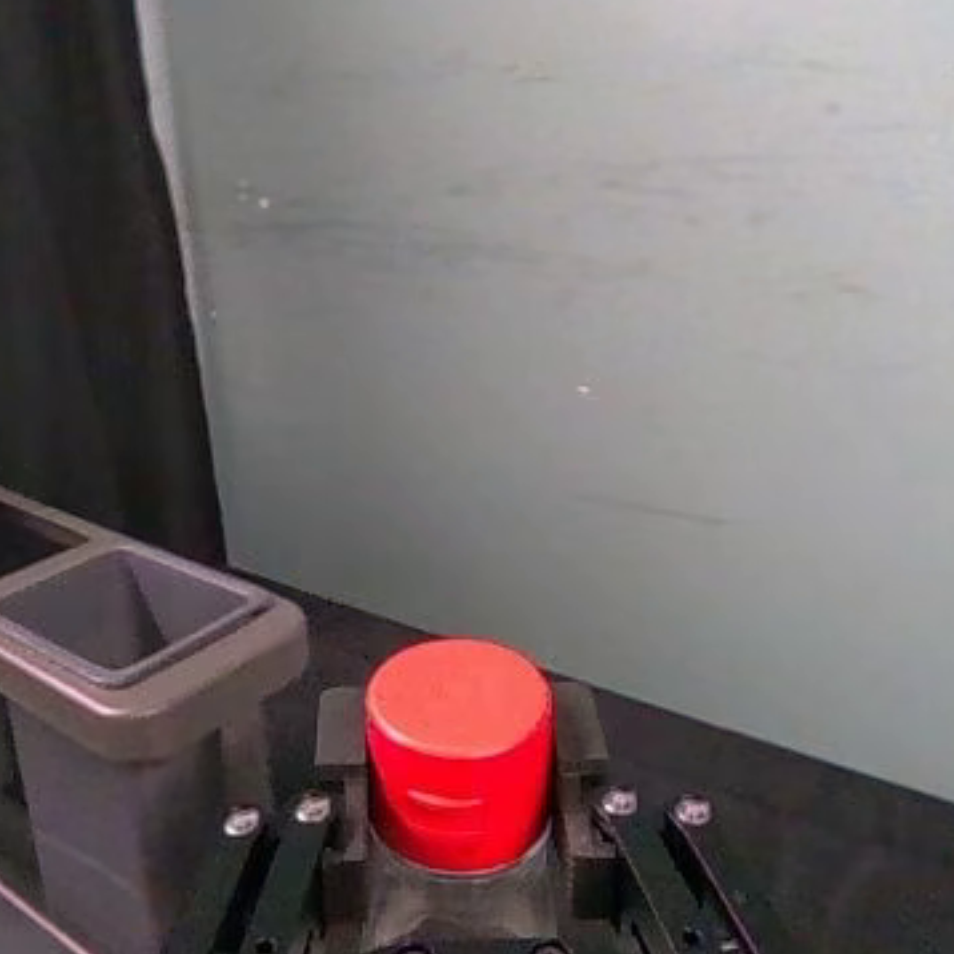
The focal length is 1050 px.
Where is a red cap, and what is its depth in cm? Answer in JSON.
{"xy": [462, 755], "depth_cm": 13.4}
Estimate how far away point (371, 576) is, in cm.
101.4
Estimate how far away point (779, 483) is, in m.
0.74
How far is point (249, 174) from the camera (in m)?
0.97
